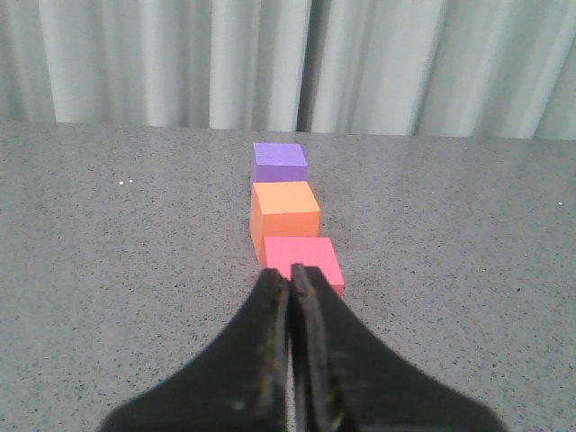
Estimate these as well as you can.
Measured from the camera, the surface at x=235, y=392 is 6.3 cm away.
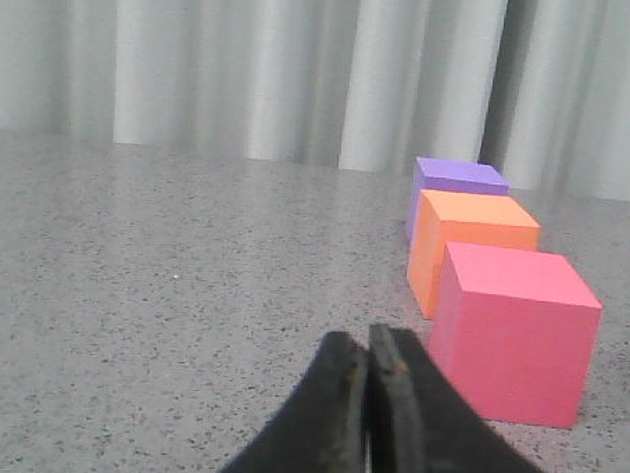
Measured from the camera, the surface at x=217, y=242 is 47.3 cm away.
